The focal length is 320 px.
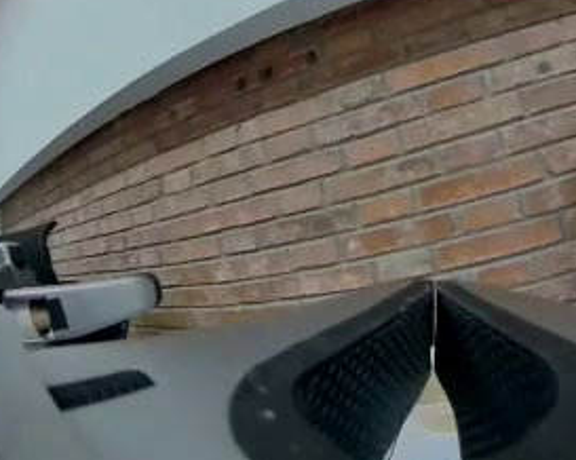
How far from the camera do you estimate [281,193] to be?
0.72 meters

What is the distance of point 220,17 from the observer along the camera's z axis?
580mm

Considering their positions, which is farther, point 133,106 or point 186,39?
point 133,106

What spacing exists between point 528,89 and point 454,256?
0.34m

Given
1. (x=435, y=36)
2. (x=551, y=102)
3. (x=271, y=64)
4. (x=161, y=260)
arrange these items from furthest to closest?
1. (x=161, y=260)
2. (x=271, y=64)
3. (x=435, y=36)
4. (x=551, y=102)

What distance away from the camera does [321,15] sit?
0.61 metres

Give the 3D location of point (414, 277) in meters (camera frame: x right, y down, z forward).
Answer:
(0.229, 0.099, 0.587)

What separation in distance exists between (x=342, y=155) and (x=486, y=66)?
333 mm

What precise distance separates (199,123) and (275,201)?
0.31 metres

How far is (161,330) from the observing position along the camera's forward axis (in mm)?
1051

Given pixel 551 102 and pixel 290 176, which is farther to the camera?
pixel 290 176

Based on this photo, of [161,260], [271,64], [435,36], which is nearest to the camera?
[435,36]

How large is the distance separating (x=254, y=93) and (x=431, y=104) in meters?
0.42

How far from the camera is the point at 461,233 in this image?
0.52 metres

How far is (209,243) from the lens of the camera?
2.838ft

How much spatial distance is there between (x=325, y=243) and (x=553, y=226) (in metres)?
0.44

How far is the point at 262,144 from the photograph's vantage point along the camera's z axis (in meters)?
0.73

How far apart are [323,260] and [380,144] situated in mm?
267

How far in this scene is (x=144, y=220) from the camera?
1.01 m

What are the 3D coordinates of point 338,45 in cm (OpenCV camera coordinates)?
(8.2, -37.8, 59.4)

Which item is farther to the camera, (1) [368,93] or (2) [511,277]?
(1) [368,93]

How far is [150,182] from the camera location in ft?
3.21

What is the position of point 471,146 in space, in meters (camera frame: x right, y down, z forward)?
(0.315, -0.137, 0.483)
